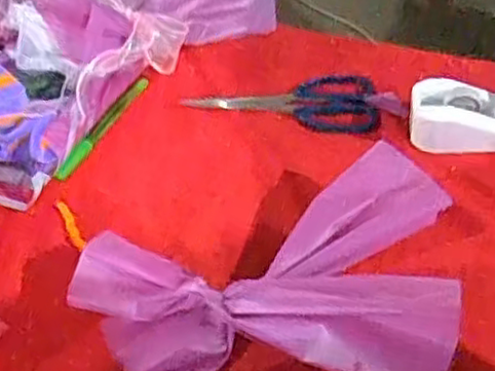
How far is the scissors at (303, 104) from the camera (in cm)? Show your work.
Edges: (183, 100), (382, 112)
Real size parallel to the image plane ≈ 18.8 cm
Size in the image = √((382 − 183)² + (112 − 100)²) = 199 px
Focal length ≈ 720 px
Depth = focal length × real size / size in the image = 720 × 18.8 / 199 = 68.0 cm
